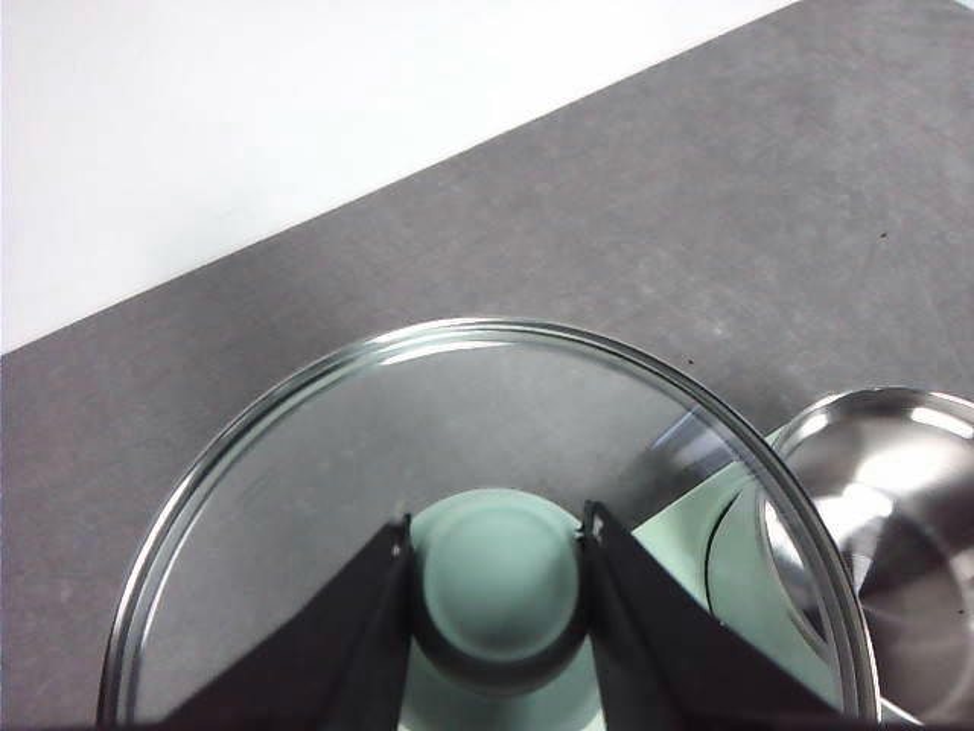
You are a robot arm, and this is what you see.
If a torch held at the camera lights two identical objects, which ends up lit more strongly, the lid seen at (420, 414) or the smooth mint-green knob? the smooth mint-green knob
With focus locked on the smooth mint-green knob, does the lid sit behind the focus or in front of the focus? behind the focus
